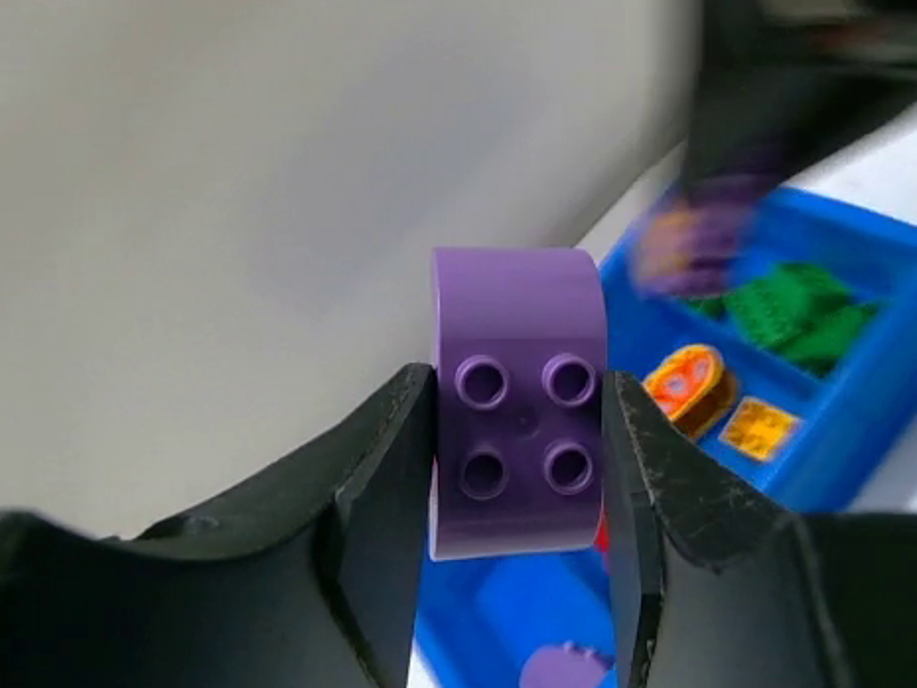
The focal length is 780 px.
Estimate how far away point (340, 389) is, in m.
0.673
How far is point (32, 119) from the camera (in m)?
0.483
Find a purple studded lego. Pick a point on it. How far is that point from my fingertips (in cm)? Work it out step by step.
Where the fingertips would meet: pixel (519, 386), depth ≈ 14.9 cm
Purple studded lego: pixel (519, 312), depth ≈ 14.1 cm
Forward = object depth - fingertip depth = 14.1 - 14.9 = -0.8 cm
Right of the fingertips ≈ 0.0 cm
Down from the fingertips ≈ -1.4 cm
Straight-line distance = √(forward² + right² + down²) = √((-0.8)² + 0.0² + (-1.4)²) = 1.6 cm
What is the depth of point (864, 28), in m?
0.201
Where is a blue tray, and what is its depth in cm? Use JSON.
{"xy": [486, 612], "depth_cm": 52.6}
